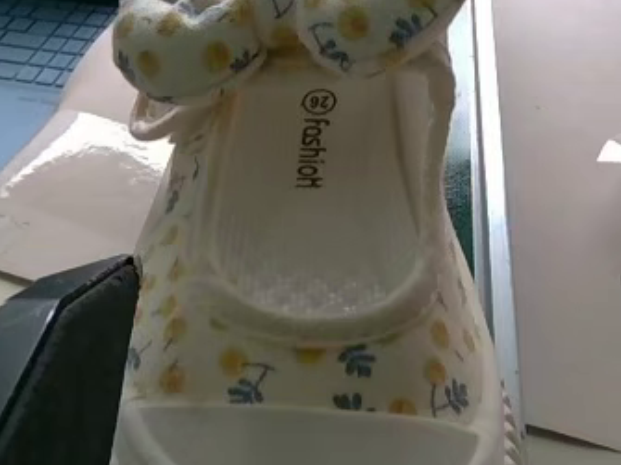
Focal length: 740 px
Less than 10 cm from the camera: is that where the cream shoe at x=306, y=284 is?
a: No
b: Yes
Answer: a: No
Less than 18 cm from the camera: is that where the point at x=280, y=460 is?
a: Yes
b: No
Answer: a: Yes
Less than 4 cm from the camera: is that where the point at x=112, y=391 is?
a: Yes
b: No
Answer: b: No
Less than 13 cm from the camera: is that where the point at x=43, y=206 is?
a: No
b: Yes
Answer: a: No
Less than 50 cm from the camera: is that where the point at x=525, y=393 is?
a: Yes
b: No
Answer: a: Yes
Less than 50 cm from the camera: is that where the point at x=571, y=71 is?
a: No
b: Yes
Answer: b: Yes
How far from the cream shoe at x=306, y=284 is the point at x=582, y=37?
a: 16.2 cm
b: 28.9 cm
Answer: b: 28.9 cm
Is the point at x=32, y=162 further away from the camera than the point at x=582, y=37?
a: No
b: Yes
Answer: a: No
